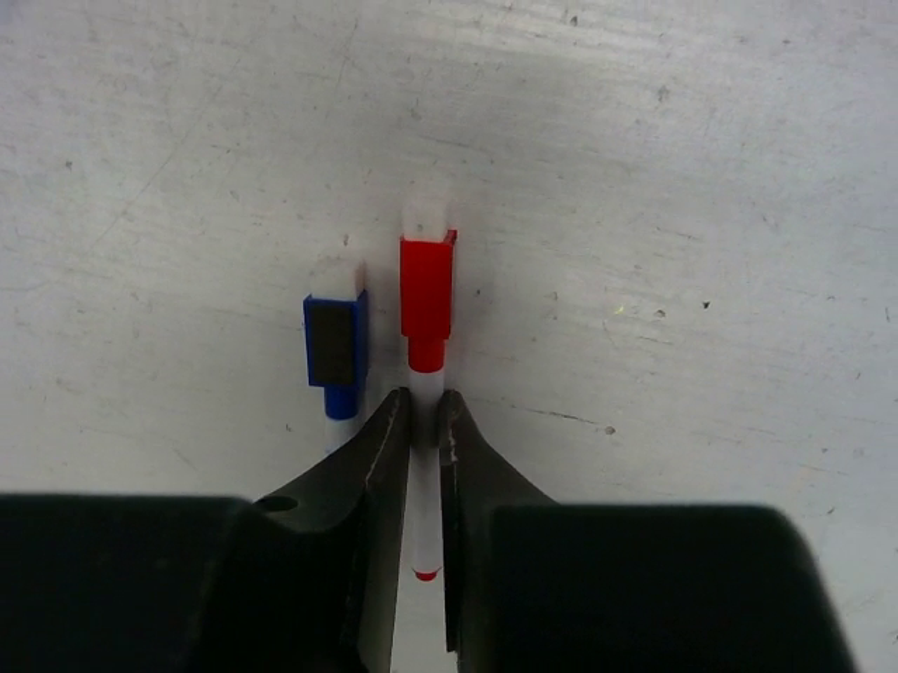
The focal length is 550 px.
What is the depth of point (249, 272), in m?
0.140
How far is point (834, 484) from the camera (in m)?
0.148
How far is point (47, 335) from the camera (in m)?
0.153
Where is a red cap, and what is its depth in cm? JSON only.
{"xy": [425, 262], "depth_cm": 12.6}
